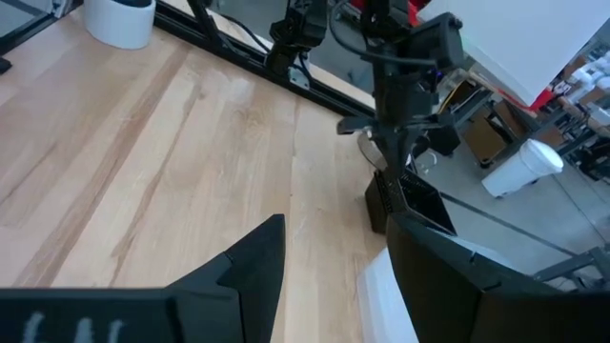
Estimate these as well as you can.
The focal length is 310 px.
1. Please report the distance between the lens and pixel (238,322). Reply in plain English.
Pixel (238,322) sits about 56mm away.
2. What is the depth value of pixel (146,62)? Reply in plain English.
Pixel (146,62) sits about 517mm away.
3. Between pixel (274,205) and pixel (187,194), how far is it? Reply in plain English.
About 125mm apart.
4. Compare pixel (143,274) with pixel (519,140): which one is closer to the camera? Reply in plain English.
Pixel (143,274), it seems.
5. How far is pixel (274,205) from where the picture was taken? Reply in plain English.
Roughly 460mm.
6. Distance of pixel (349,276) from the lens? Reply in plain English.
Close to 445mm.
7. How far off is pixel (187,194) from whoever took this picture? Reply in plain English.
That's 397mm.
